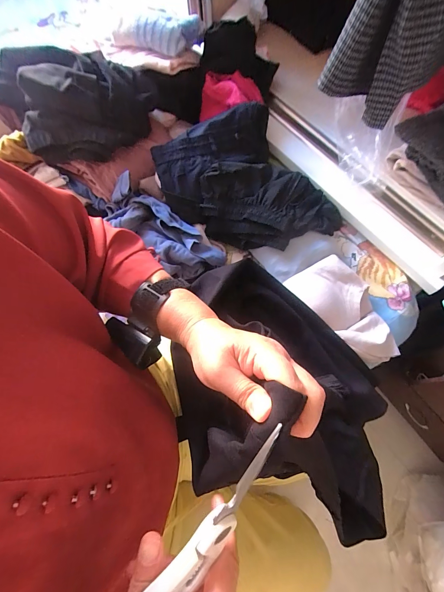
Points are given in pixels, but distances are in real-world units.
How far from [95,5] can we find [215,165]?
3.755 ft

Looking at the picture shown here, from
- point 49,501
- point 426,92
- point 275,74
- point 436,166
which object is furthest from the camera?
point 275,74

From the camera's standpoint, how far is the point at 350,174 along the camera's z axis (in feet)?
2.102

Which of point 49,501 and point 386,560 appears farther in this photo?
point 386,560

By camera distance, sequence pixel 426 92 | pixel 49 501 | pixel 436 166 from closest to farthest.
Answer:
pixel 49 501, pixel 436 166, pixel 426 92

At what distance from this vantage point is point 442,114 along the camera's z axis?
1.823ft

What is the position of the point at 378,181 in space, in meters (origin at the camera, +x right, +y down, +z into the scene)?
(0.358, -0.260, 0.623)

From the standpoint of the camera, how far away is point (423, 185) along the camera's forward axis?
634 mm

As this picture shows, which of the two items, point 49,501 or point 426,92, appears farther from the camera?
point 426,92

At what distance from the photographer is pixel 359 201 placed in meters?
0.634

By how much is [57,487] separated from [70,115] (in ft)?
2.139

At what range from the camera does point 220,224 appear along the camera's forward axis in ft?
2.030

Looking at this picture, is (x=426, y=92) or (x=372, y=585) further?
(x=372, y=585)

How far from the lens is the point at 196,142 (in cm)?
64.3

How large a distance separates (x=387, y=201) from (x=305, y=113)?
1.504ft

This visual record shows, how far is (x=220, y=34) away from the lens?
0.681 metres

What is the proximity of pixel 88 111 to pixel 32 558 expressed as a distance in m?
0.698

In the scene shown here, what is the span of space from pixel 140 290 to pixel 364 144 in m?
0.614

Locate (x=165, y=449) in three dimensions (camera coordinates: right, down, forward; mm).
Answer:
(-67, 185, 334)

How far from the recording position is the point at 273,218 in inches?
23.02

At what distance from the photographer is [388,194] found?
631 millimetres

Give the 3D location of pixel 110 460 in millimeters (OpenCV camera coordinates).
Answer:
(-100, 148, 250)

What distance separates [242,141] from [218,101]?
168 mm
